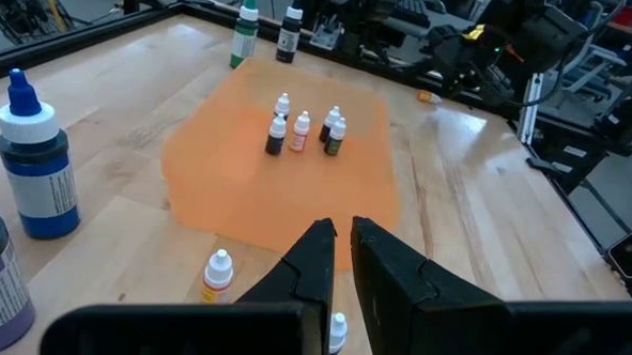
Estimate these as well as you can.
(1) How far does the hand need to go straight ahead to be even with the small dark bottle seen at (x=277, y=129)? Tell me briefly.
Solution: Approximately 10.8 inches.
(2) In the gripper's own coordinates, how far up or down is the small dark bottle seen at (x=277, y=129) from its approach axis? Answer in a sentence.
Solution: Go 1.5 inches down.
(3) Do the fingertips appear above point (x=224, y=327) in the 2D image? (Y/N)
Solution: Y.
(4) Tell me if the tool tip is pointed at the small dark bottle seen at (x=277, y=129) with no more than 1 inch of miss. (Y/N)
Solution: N.
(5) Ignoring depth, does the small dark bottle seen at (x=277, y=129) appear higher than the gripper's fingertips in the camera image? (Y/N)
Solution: Y.
